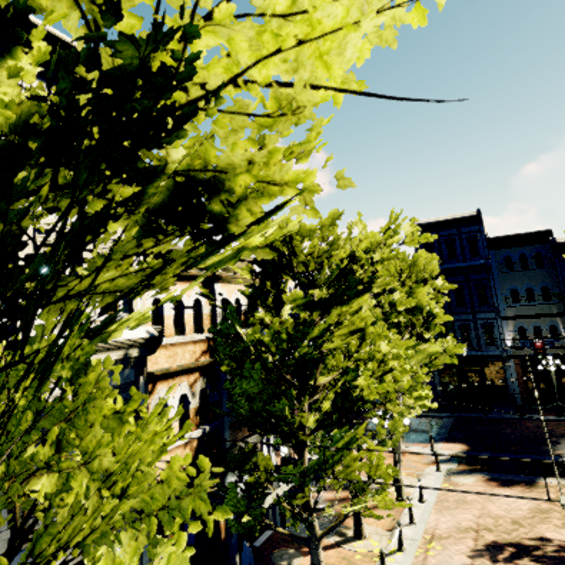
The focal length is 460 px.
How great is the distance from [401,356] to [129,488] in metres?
8.87

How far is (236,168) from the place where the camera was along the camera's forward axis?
10.5 feet

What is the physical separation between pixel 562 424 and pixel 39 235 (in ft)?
104

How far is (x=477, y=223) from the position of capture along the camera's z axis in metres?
37.1

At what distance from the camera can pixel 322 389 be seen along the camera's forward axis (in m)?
12.4

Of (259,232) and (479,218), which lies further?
(479,218)

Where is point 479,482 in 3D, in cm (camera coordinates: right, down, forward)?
(830, 839, 2157)

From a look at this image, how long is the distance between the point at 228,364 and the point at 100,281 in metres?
6.71

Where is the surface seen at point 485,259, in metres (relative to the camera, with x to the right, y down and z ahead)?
(15.48, -1.99, 36.86)

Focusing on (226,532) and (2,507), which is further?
(226,532)

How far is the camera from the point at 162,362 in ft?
42.8

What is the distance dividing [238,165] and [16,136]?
1.47 metres

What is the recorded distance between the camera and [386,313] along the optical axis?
1718 cm

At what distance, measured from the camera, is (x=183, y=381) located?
545 inches

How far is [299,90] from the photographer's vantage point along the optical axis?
9.03 feet

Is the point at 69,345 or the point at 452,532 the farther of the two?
the point at 452,532

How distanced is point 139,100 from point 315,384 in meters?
10.5

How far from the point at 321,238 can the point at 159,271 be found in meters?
9.05

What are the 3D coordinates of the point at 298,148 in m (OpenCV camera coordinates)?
(0.13, -1.23, 4.05)

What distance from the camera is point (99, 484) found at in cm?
445

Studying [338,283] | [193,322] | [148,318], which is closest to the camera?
[148,318]

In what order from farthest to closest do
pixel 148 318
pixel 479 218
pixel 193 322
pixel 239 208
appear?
1. pixel 479 218
2. pixel 193 322
3. pixel 239 208
4. pixel 148 318

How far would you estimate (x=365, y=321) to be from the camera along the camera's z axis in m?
11.7
